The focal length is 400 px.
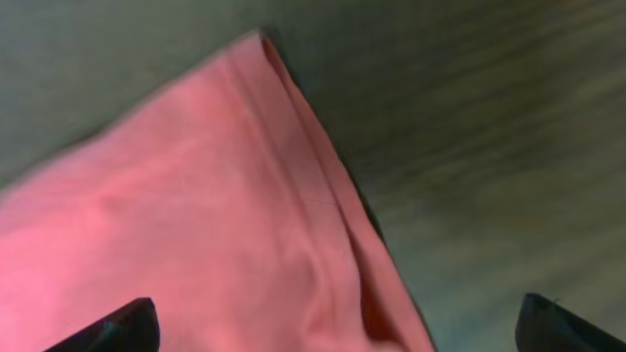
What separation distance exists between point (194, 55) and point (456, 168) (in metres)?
0.107

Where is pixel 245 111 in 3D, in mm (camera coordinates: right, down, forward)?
(-25, -24, 154)

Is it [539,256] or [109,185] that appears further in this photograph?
[109,185]

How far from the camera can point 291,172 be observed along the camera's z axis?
15.2 cm

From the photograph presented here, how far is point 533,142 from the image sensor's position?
138mm

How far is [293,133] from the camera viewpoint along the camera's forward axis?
0.498 feet

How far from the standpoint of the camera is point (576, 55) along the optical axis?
135 millimetres

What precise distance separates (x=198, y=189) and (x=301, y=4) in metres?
0.080

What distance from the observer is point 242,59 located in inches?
6.06

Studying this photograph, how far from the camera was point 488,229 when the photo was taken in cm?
14.1

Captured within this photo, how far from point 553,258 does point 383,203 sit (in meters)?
0.063

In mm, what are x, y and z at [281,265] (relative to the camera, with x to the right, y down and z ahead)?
(-12, 34, 153)

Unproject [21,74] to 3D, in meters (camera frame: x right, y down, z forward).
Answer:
(-0.118, -0.041, 0.169)

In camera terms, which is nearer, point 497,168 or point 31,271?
point 497,168

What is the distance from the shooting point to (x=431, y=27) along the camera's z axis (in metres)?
0.143

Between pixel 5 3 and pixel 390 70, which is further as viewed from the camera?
pixel 5 3

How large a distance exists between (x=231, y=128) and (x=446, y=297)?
0.102 m

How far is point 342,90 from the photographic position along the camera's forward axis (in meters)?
0.148

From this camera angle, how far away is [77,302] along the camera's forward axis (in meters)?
0.167

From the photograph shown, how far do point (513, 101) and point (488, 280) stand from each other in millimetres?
64

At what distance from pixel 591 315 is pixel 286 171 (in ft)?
0.396
